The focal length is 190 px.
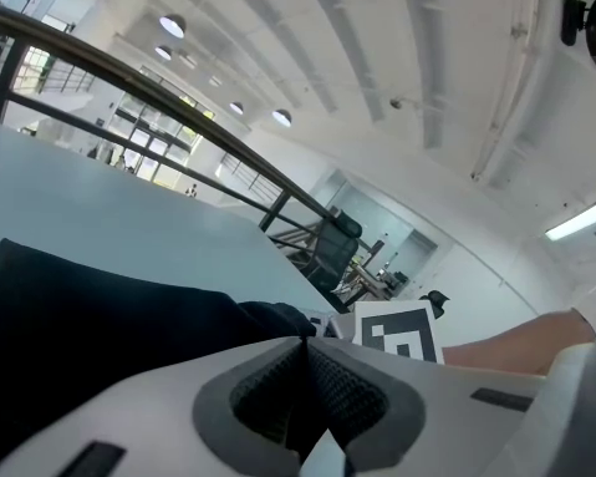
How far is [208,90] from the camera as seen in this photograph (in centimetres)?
514.5

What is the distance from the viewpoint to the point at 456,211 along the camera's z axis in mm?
3147

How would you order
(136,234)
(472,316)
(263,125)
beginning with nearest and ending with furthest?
(136,234)
(472,316)
(263,125)

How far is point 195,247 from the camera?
16.53 inches

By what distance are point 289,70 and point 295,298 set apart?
590.9 cm

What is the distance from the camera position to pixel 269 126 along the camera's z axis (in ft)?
20.96

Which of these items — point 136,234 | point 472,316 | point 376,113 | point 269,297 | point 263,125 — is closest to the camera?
point 136,234

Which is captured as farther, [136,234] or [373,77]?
[373,77]

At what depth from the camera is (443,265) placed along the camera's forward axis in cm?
318.1

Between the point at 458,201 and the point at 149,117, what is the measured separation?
10.01 meters

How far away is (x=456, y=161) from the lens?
316.8cm

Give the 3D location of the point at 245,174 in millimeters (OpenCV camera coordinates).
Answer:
(-1878, -2291, 6476)

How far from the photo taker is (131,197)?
383mm

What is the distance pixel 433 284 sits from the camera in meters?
3.22

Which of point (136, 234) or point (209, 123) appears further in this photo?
point (209, 123)

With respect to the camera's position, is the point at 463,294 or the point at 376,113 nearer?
the point at 463,294

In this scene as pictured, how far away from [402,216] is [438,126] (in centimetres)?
275.7

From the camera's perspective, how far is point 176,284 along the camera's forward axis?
0.28m

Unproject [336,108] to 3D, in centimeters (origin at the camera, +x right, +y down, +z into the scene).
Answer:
(112.7, -386.5, 492.1)

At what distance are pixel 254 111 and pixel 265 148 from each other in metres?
1.90

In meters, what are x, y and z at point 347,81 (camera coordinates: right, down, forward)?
(1.120, -3.621, 3.534)

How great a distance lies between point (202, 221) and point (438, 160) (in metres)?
4.98

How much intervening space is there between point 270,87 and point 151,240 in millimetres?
7017
